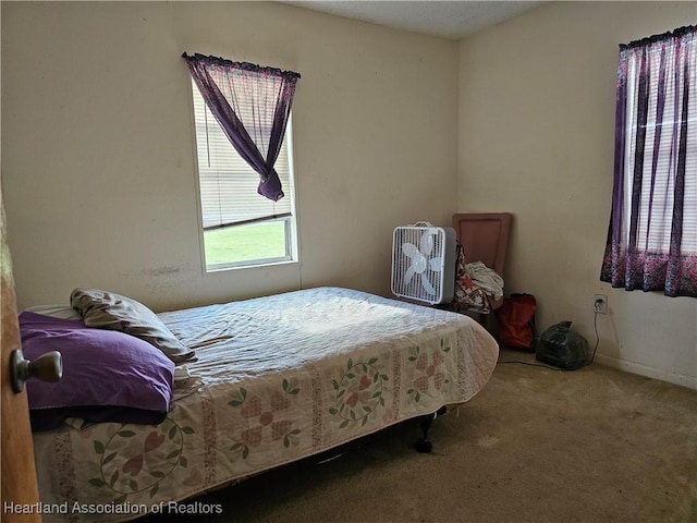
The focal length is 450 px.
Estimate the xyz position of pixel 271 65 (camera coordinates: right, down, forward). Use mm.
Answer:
(-525, -1336, 3104)

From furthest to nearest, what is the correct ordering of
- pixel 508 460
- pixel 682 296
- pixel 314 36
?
1. pixel 314 36
2. pixel 682 296
3. pixel 508 460

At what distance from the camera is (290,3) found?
312 centimetres

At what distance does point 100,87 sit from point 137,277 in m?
1.10

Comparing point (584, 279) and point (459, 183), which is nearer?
point (584, 279)

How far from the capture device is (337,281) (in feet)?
11.6

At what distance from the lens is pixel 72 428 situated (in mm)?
1269

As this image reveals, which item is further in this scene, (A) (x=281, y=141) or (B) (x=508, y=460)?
(A) (x=281, y=141)

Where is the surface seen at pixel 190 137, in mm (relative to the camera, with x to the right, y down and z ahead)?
(-993, -775, 2846)

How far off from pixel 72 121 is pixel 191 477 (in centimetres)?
205

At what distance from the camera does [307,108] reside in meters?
3.27

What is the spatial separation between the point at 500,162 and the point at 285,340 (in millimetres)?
2612

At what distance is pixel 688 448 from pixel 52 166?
138 inches

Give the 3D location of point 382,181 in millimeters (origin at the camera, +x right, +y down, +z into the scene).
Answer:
(280, -654, 3711)

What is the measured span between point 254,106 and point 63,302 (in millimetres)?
1650

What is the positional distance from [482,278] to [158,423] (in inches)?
106

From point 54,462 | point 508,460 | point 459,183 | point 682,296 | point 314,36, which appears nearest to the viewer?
point 54,462

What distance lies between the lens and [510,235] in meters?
3.78

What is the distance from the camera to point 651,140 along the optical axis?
2.79 metres

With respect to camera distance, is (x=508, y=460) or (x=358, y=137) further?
(x=358, y=137)

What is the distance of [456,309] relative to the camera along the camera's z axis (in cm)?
327

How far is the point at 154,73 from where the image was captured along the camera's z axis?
2.69m

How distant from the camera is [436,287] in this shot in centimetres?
303
